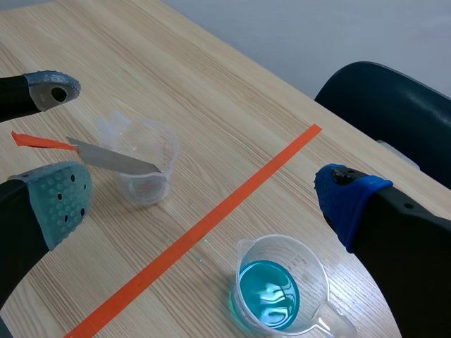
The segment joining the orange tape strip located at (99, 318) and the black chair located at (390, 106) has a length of 24.6 inches.
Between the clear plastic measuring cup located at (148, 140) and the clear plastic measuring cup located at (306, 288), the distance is 10.8 inches.
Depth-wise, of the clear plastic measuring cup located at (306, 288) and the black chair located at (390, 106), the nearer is the clear plastic measuring cup.
